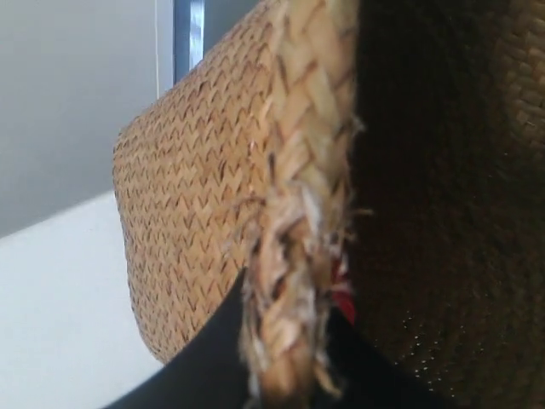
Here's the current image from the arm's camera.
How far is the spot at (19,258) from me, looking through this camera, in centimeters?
The spot at (19,258) sits about 64.4cm away.
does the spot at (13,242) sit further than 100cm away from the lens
nope
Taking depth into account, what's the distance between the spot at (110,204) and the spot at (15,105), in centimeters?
My estimate is 22.2cm.
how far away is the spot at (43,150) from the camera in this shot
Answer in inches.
Estimated at 28.5in.
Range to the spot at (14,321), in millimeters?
Somewhere near 554mm.
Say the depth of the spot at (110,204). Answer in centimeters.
The camera is 77.8cm from the spot at (110,204).
